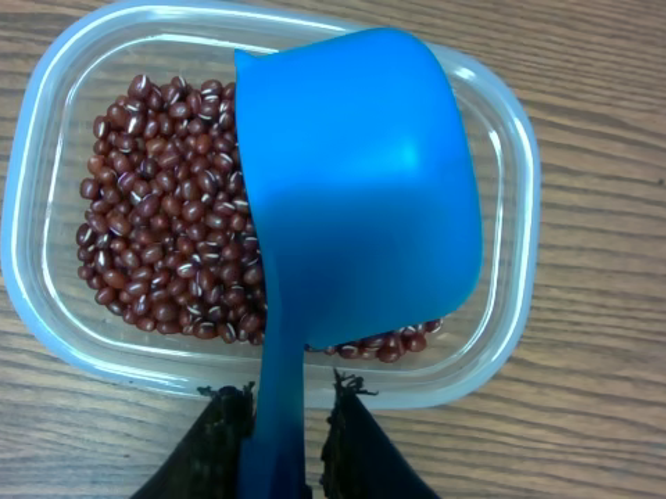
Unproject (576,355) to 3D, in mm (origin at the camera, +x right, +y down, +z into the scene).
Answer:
(119, 52, 230)

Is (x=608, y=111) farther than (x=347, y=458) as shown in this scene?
Yes

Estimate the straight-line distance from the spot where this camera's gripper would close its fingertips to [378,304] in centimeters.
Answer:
3.2

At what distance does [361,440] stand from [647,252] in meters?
0.233

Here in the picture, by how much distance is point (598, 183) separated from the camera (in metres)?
0.238

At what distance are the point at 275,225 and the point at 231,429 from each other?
43 mm

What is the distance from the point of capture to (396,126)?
3.85 inches

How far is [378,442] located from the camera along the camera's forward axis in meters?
0.070

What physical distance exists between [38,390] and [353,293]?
157 mm

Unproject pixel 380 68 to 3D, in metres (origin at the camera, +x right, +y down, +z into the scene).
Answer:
(0.010, -0.041, 0.102)

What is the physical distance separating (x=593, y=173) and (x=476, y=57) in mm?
84

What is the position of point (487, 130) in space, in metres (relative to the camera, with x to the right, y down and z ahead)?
(0.052, -0.040, 0.155)

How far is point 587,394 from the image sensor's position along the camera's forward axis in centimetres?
23.0

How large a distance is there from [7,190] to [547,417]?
24.2 cm

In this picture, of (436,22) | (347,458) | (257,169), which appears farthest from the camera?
(436,22)

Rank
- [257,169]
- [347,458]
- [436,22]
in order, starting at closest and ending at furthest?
[347,458]
[257,169]
[436,22]

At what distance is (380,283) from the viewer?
10.7 centimetres

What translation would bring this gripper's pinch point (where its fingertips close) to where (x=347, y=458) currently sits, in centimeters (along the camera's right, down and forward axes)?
(1.0, -0.3, -2.7)

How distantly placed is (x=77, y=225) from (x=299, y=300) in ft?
0.293

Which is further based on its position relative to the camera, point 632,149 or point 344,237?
point 632,149

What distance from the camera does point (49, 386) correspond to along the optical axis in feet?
0.595

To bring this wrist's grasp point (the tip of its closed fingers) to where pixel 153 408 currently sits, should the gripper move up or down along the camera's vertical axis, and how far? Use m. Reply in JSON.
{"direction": "down", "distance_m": 0.035}

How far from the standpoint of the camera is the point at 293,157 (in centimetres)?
9.6

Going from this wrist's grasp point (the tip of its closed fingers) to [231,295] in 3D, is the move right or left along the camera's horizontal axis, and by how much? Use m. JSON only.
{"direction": "left", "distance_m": 0.026}

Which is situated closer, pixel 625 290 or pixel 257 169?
pixel 257 169

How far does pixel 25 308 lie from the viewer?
0.381 ft

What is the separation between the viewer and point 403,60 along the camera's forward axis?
10.4cm
